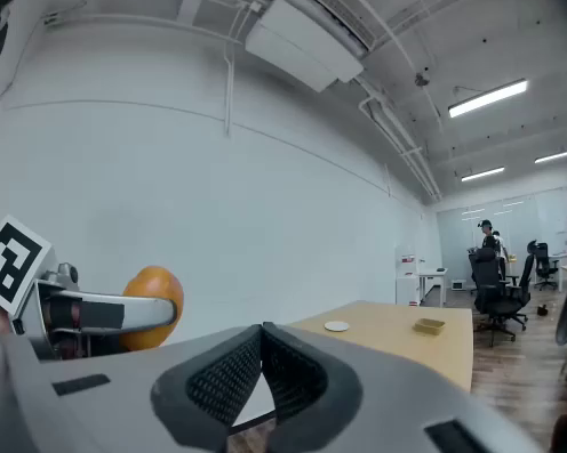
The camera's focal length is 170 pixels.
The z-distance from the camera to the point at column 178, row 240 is 0.726 metres.
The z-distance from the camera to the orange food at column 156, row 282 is 0.137 metres.
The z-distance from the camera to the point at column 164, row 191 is 0.715 metres.
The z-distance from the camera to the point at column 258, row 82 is 1.253 metres.
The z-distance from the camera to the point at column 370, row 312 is 1.162 metres.
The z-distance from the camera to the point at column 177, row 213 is 0.741 metres.
